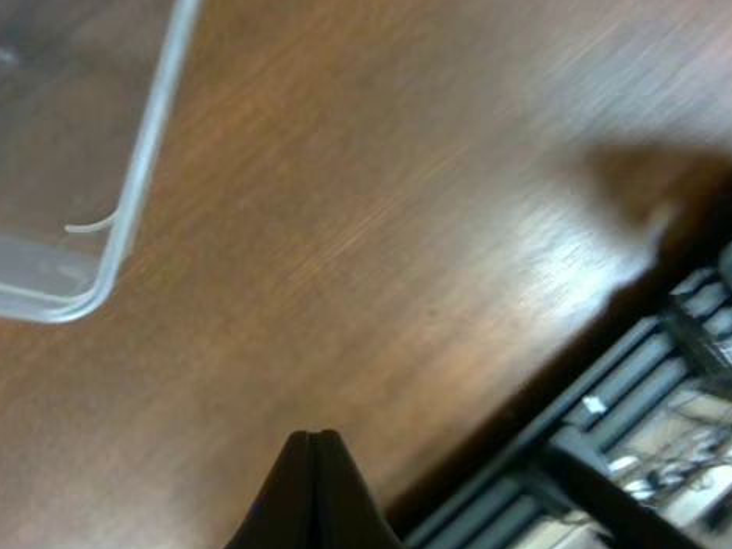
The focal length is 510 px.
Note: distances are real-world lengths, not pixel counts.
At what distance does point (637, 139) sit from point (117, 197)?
31.2 centimetres

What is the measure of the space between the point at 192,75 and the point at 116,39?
0.137ft

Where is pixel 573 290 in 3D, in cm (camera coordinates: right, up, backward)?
(13.1, -1.0, -33.3)

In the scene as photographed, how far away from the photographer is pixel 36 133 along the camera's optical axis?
0.807 ft

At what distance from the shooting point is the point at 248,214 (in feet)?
0.912

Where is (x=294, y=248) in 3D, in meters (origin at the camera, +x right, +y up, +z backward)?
(-0.041, 0.015, -0.286)

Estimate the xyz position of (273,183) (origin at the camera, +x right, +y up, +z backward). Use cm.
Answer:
(-5.2, 5.1, -27.9)

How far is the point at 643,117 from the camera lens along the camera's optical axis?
1.081ft

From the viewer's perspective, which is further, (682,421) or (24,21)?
(682,421)

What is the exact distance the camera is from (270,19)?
0.879 feet

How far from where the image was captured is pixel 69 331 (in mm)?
261

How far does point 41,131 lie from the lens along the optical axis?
0.246 m

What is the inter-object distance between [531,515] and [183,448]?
22.7cm

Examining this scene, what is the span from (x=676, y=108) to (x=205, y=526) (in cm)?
38.9

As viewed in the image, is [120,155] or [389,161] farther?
[389,161]

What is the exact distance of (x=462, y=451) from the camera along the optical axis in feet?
1.081

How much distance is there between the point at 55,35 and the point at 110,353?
0.552 ft

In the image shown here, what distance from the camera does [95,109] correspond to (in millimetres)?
252

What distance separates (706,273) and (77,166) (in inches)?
15.15

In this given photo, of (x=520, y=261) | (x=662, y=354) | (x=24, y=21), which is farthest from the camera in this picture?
(x=662, y=354)

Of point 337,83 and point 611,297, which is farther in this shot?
point 611,297

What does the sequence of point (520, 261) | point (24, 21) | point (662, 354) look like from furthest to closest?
point (662, 354), point (520, 261), point (24, 21)

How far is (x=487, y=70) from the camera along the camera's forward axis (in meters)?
0.301
